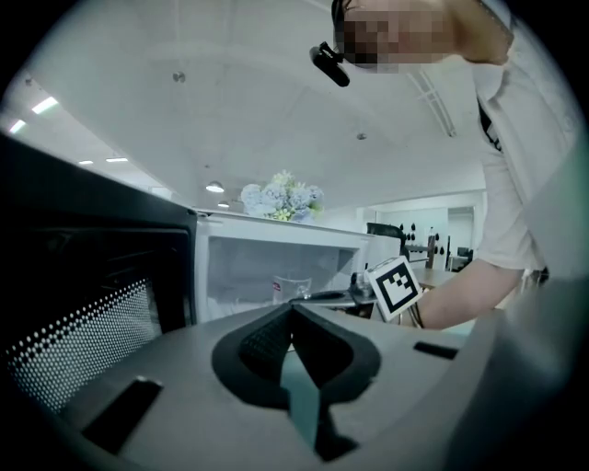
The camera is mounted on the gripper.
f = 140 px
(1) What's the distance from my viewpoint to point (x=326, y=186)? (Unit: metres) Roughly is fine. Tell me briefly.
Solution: I'd say 5.2 m.
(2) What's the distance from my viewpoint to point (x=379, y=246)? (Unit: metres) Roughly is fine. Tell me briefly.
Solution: I'd say 0.3 m.
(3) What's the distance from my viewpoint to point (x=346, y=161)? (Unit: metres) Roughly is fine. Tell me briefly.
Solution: I'd say 3.8 m.
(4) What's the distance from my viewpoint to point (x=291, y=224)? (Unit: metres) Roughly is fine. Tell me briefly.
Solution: I'd say 0.2 m.
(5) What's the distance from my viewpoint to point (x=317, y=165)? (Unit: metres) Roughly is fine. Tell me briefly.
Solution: I'd say 4.2 m.
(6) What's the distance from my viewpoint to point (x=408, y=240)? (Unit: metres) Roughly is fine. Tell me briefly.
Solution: I'd say 4.7 m.
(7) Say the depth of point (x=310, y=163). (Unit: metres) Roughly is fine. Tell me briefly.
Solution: 4.1 m, roughly.
